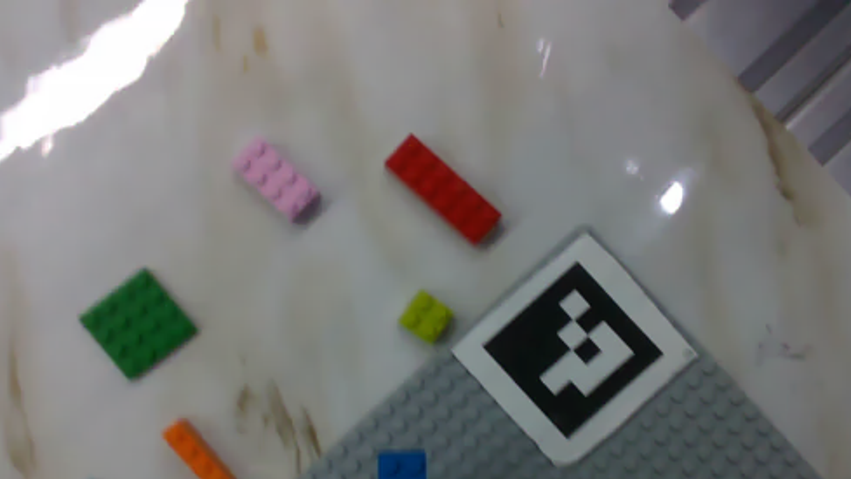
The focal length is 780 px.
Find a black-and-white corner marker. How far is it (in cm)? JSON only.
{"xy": [575, 349], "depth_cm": 30.7}
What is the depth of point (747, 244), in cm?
31.3
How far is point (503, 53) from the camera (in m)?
0.308
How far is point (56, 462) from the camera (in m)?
0.302
